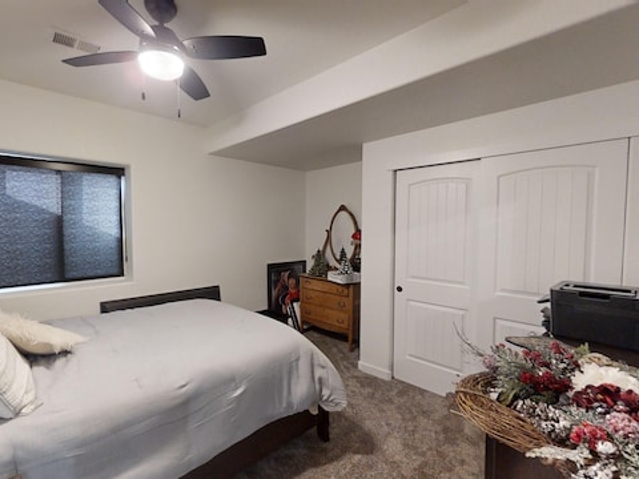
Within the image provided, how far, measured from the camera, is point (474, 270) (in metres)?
2.65

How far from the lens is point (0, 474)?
957 millimetres

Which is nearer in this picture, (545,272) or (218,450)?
(218,450)

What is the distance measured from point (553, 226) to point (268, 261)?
289 centimetres

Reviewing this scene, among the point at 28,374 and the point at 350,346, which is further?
the point at 350,346

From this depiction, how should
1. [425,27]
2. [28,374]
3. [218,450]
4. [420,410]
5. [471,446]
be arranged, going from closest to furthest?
[28,374] → [218,450] → [425,27] → [471,446] → [420,410]

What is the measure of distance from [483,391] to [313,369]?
1190mm

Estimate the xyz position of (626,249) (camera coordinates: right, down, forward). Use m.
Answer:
(1.73, 0.06, 2.10)

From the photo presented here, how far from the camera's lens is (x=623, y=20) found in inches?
57.1

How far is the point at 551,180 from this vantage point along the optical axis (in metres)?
2.32

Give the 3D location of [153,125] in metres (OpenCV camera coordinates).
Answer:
(-1.65, -1.13, 3.00)

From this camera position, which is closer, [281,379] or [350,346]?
[281,379]

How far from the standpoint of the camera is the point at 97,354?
1537mm

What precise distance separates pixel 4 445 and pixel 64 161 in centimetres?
241

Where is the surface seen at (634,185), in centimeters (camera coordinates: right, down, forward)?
(174, -30, 207)

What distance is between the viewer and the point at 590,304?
159 centimetres

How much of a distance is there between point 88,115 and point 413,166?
2.84 m

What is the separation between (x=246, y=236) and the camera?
392cm

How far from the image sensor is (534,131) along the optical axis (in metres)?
2.34

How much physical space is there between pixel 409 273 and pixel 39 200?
10.8 feet

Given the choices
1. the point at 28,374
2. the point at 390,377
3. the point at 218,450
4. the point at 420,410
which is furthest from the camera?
the point at 390,377

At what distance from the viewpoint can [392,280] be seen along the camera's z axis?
3070 millimetres

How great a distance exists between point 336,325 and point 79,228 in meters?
2.81
